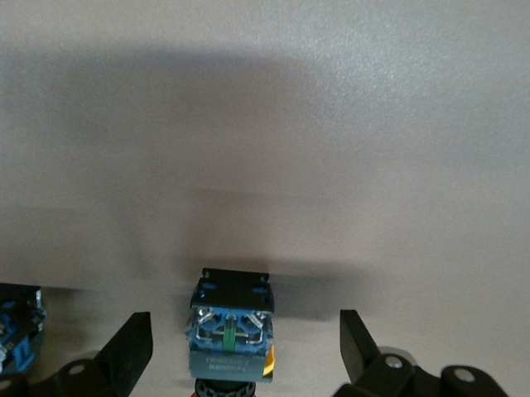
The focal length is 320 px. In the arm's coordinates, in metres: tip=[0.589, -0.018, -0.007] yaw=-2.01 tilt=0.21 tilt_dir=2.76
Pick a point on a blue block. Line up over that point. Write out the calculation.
Blue block: at (16, 331)
Spot straight below the gripper: (245, 316)
Offset right in the picture ≈ -0.100 m
Offset up in the picture ≈ 0.009 m (measured parallel to the ground, though from here the point appears below the landing spot)
Picture right, in the arm's axes = (cos(yaw), sin(yaw)) = (cos(-2.01), sin(-2.01)) = (-0.425, -0.905)
Picture up, in the arm's axes = (-sin(yaw), cos(yaw)) = (0.905, -0.425)
Move = offset right × picture right + offset up × picture up = -0.100 × (-0.425, -0.905) + 0.009 × (0.905, -0.425) = (0.051, 0.087) m
Target = tip + move = (0.589, -0.018) + (0.051, 0.087) = (0.640, 0.069) m
Length of the move = √(0.051² + 0.087²) = 0.101 m
Already lined up (within 0.02 m)? 0.101 ≥ 0.02, so no
